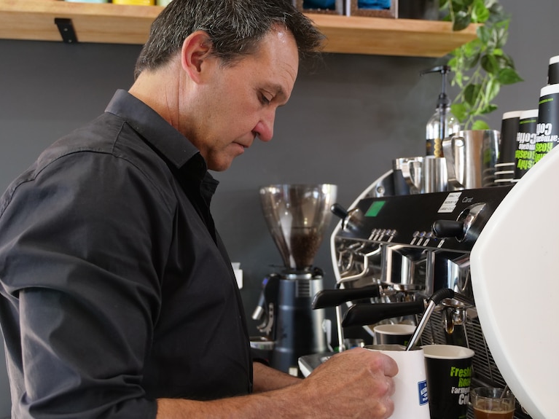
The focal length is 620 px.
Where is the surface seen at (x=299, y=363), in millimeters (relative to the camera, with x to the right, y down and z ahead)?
(43, 339, 1367)

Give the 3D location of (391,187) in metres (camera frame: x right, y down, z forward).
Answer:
(0.27, -0.05, 1.52)

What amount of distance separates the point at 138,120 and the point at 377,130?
123 centimetres

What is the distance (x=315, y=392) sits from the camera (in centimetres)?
73

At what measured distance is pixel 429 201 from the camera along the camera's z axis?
3.33ft

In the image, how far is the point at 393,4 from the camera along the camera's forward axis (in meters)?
1.71

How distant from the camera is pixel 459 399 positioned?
837mm

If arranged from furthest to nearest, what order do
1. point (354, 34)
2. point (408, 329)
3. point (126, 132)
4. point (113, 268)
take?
point (354, 34)
point (408, 329)
point (126, 132)
point (113, 268)

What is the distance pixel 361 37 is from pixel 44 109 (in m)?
0.93

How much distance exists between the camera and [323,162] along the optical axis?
195cm

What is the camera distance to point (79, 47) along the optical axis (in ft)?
5.88

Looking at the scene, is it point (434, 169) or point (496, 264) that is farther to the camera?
point (434, 169)

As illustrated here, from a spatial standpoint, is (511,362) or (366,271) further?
(366,271)

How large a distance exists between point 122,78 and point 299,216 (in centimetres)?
66

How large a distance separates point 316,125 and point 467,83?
1.68 feet

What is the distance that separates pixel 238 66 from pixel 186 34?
3.5 inches

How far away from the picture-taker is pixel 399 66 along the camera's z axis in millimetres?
1986

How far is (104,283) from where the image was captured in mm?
608

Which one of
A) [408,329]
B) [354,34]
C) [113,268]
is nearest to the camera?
[113,268]

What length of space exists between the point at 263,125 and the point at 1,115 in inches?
42.8

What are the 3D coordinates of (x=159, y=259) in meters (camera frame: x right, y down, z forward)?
(-0.14, 0.06, 0.71)

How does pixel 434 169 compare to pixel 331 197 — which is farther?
pixel 331 197

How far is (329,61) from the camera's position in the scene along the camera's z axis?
1.95 meters
